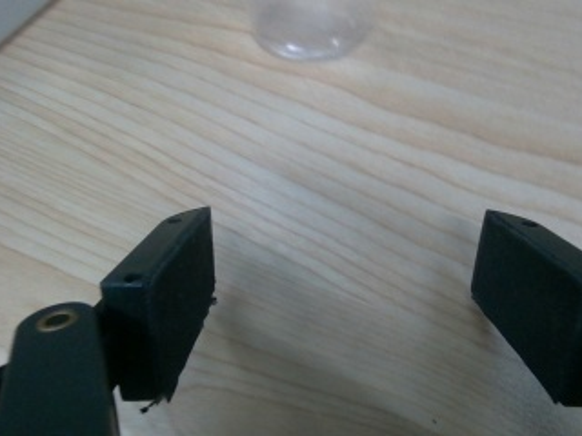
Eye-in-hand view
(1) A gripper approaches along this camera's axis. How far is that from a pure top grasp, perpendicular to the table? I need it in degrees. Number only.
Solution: 29
